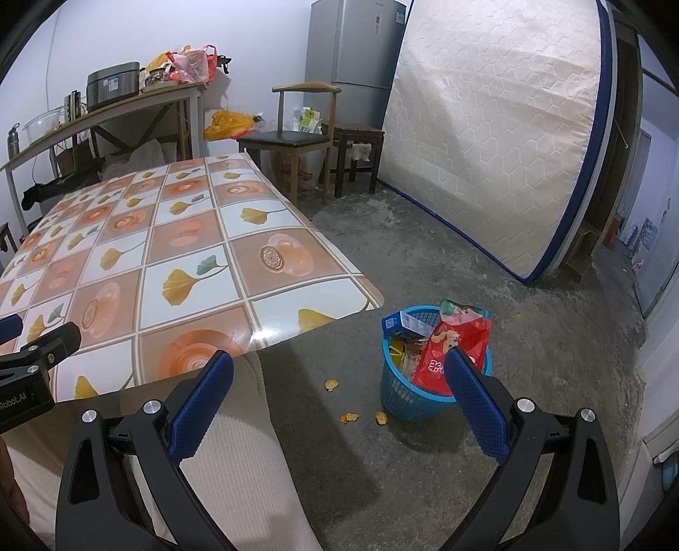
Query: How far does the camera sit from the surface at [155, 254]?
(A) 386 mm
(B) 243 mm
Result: (B) 243 mm
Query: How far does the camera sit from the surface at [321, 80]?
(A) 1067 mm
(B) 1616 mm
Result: (B) 1616 mm
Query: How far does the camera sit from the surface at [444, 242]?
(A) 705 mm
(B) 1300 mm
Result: (B) 1300 mm
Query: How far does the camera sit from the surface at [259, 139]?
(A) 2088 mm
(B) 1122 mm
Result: (B) 1122 mm
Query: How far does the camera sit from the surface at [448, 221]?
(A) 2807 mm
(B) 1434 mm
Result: (B) 1434 mm
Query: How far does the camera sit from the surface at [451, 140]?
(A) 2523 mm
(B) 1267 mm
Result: (B) 1267 mm
